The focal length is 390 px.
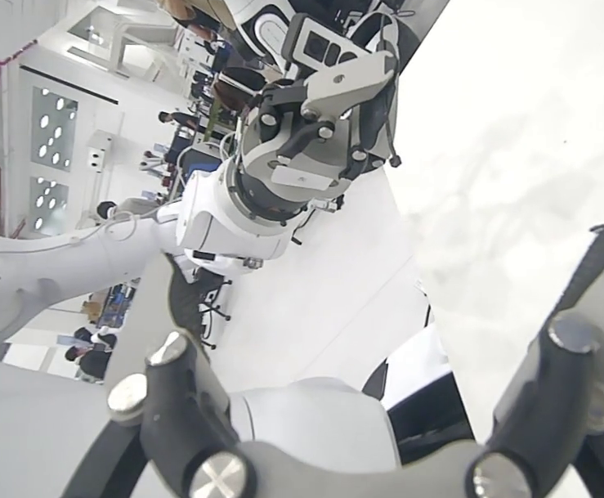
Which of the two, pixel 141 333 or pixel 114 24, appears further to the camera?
pixel 114 24

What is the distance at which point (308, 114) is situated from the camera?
19.5 cm

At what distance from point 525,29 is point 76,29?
251.65 inches

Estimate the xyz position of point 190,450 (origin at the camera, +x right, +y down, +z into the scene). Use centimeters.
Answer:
(-1.9, 3.6, 7.3)

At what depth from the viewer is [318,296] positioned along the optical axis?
231.7cm

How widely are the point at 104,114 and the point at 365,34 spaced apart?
4653mm

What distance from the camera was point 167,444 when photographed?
0.244 ft

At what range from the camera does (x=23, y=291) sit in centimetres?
53.2

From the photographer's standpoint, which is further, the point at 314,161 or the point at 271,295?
the point at 271,295

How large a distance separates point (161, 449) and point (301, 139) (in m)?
0.16

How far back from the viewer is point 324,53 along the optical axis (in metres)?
0.28

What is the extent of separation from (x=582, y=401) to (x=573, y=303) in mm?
23

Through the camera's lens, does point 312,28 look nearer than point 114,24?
Yes

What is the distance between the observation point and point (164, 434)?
0.08 meters

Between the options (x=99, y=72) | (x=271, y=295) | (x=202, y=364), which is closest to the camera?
(x=202, y=364)

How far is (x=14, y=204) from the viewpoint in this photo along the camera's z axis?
5.48 metres

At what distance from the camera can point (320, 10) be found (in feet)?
7.57

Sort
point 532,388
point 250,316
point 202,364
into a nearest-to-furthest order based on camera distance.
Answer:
point 532,388 → point 202,364 → point 250,316

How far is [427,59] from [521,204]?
30.9 cm

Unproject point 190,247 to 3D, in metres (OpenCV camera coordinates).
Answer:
(-0.095, -0.004, 0.365)

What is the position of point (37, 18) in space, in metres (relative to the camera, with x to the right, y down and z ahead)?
(-2.970, -2.700, 4.791)

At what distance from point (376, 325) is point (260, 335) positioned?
5.468ft

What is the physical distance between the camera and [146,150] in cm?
538.6
